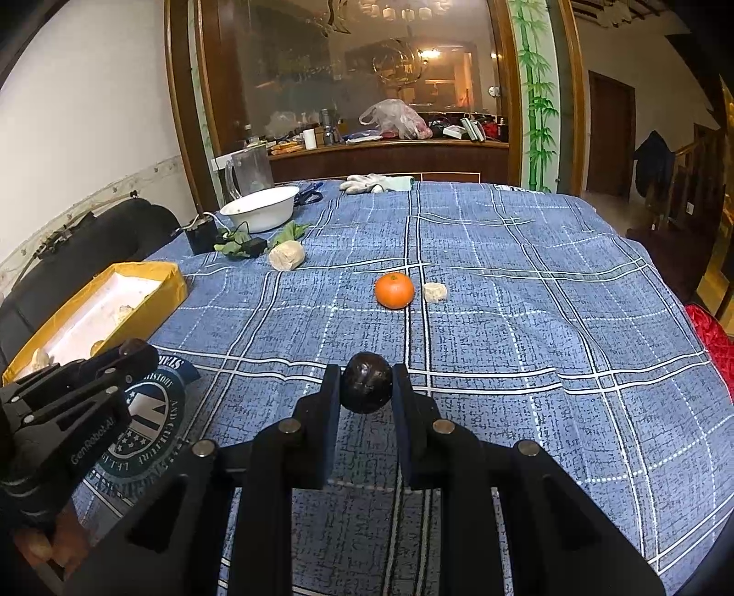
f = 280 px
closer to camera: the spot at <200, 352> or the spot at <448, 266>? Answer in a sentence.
That's the spot at <200, 352>.

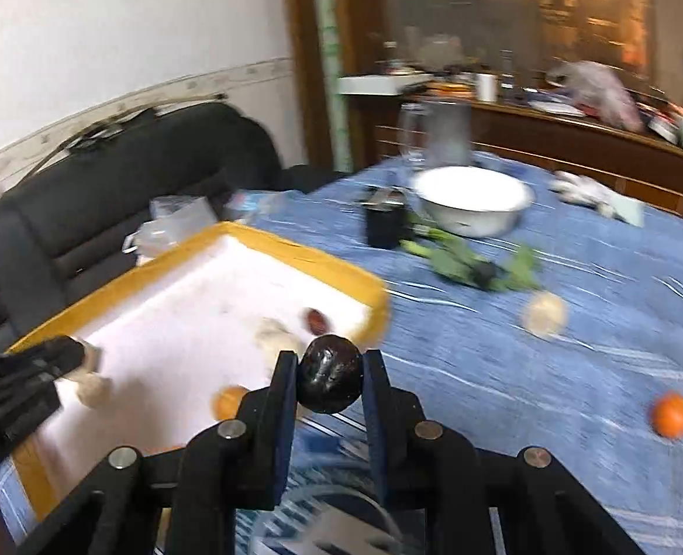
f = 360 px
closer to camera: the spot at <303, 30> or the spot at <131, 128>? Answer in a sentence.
That's the spot at <131, 128>.

